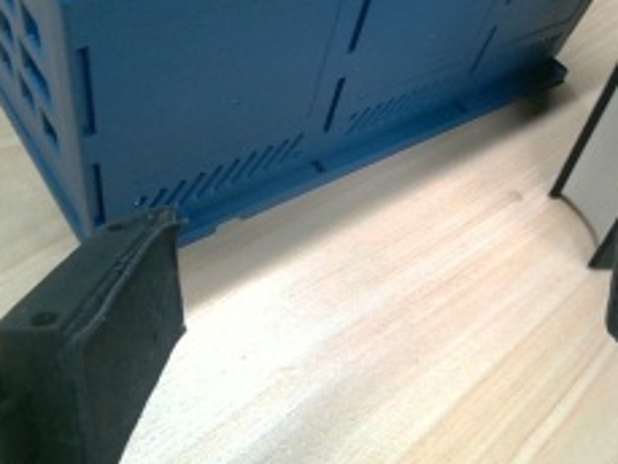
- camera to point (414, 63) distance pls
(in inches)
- Along the camera's viewing axis, point (414, 63) is 8.2 in out.
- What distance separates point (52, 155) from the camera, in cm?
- Looking through the camera, point (52, 155) is about 17.6 cm away.
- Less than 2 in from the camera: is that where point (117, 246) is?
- no
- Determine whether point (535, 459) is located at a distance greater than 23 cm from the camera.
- no
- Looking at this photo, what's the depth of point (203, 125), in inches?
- Point (203, 125) is at a depth of 6.4 in.
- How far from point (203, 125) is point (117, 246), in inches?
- The distance separating point (117, 246) and point (203, 125) is roughly 3.2 in.
